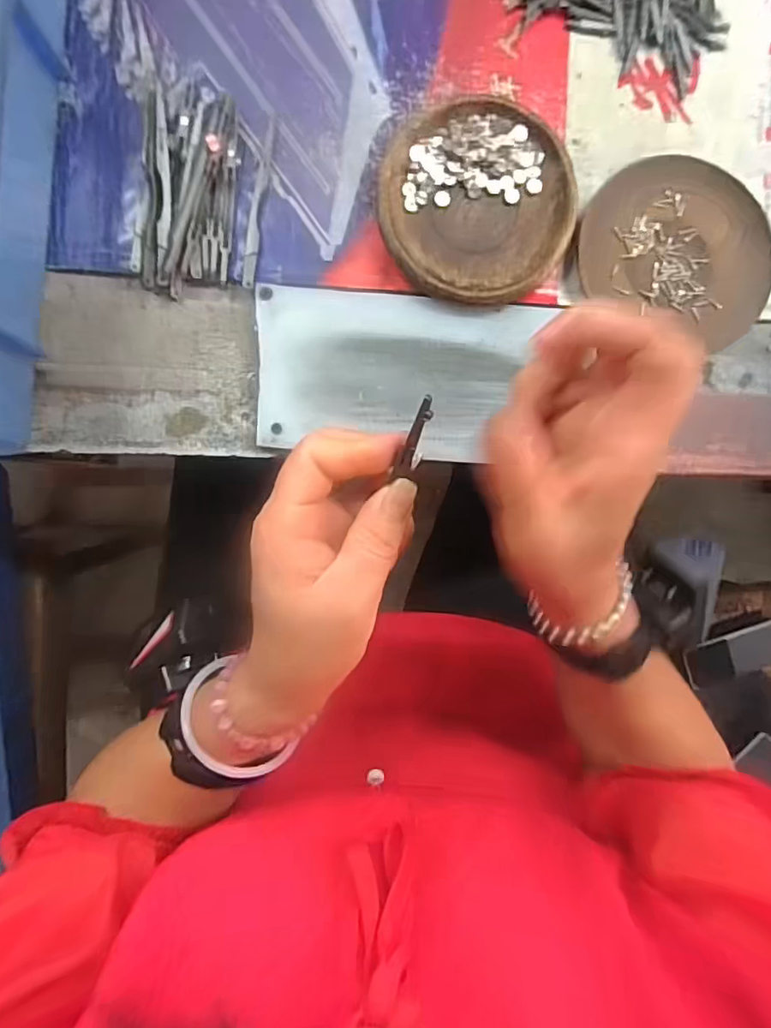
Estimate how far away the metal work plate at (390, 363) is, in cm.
31.8
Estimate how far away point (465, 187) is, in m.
0.306
